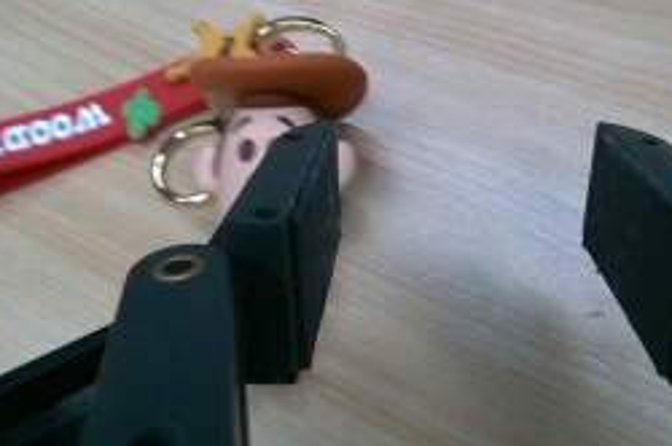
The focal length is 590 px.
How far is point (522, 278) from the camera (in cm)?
12.8
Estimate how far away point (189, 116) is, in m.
0.158
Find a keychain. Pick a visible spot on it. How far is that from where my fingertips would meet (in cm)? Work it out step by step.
Where the fingertips would meet: pixel (461, 192), depth: about 11.2 cm
Keychain: pixel (272, 87), depth: about 12.6 cm
Ahead = object depth - fingertip depth = 12.6 - 11.2 = 1.4 cm
Right of the fingertips: about -4.0 cm
Down from the fingertips: about -2.2 cm
Distance = sqrt(ahead^2 + right^2 + down^2) = sqrt(1.4^2 + (-4.0)^2 + (-2.2)^2) = 4.8 cm
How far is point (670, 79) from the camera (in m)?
0.154
